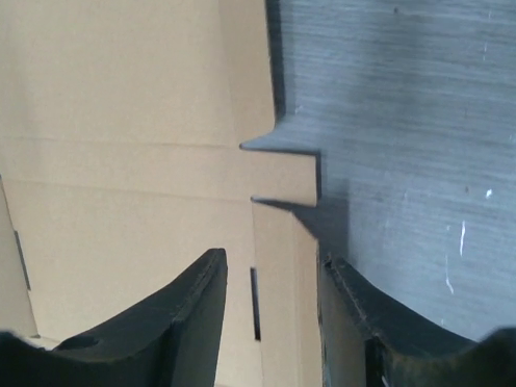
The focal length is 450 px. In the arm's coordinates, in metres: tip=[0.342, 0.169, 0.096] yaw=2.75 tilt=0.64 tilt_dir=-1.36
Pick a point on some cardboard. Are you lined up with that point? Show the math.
Cardboard: at (93, 47)
Going straight down, the gripper lands at: (339, 184)
Error right in the image ≈ -0.142 m
Error up in the image ≈ 0.063 m
Image right, in the arm's axes = (cos(yaw), sin(yaw)) = (cos(2.75), sin(2.75)) = (-0.924, 0.382)
Image up, in the arm's axes = (-sin(yaw), cos(yaw)) = (-0.382, -0.924)
Move = error right × image right + error up × image up = -0.142 × (-0.924, 0.382) + 0.063 × (-0.382, -0.924) = (0.107, -0.112) m
Target = tip + move = (0.342, 0.169) + (0.107, -0.112) = (0.449, 0.057) m
Length of the move = √(0.107² + (-0.112)²) = 0.155 m
Lined up (within 0.02 m)? 0.155 ≥ 0.02, so no
